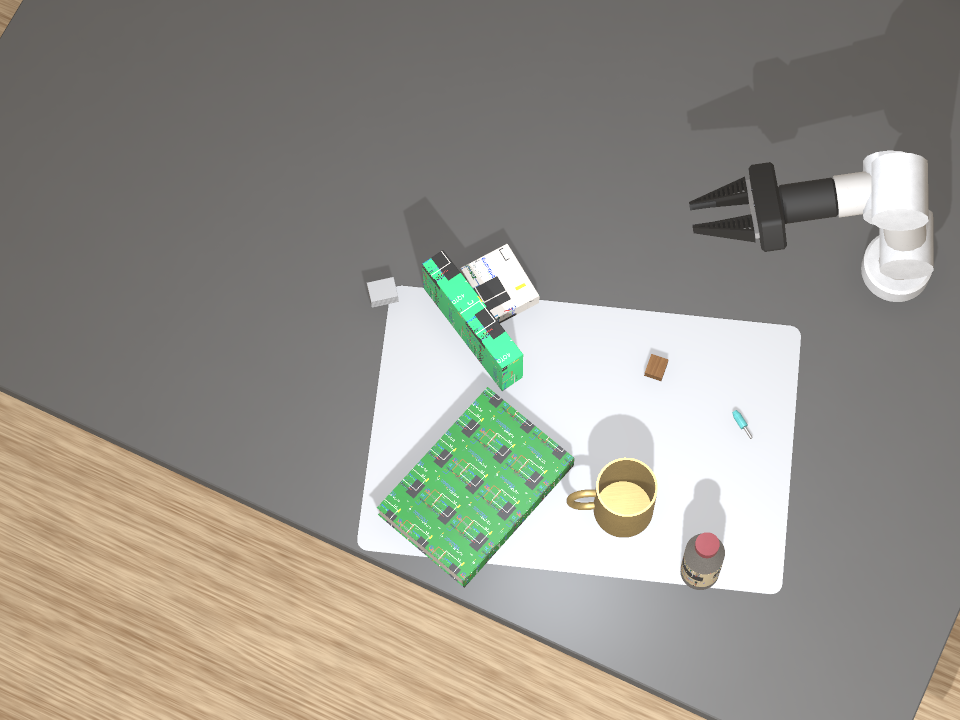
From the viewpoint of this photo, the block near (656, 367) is 335 centimeters away.
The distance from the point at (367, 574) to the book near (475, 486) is 78 centimeters.
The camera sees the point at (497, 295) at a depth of 337 centimeters.
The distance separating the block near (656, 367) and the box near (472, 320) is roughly 26 centimeters.
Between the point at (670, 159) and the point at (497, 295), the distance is 32 centimeters.
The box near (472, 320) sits 329 centimeters from the camera.
